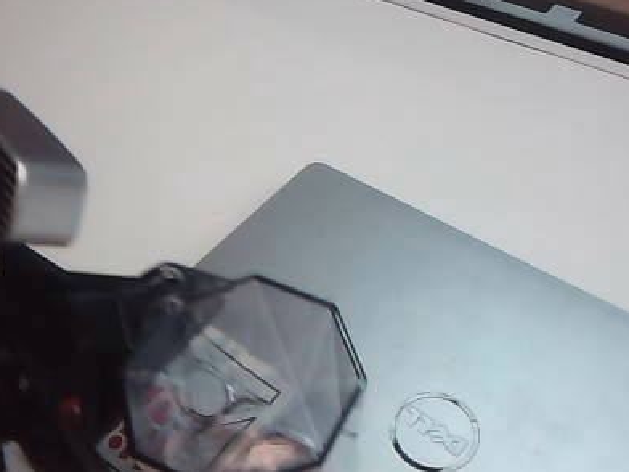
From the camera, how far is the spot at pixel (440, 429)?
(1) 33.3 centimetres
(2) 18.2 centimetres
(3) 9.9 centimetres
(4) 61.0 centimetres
(1) 33.3 centimetres
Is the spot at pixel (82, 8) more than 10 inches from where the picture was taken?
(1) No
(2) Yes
(2) Yes
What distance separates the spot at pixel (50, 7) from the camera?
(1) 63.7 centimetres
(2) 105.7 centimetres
(1) 63.7 centimetres
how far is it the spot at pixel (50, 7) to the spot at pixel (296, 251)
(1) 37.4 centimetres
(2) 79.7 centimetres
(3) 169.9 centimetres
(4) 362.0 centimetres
(1) 37.4 centimetres
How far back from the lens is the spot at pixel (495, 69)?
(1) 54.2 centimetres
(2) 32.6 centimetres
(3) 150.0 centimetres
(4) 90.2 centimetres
(1) 54.2 centimetres
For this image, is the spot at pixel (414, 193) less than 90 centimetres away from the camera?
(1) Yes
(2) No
(1) Yes
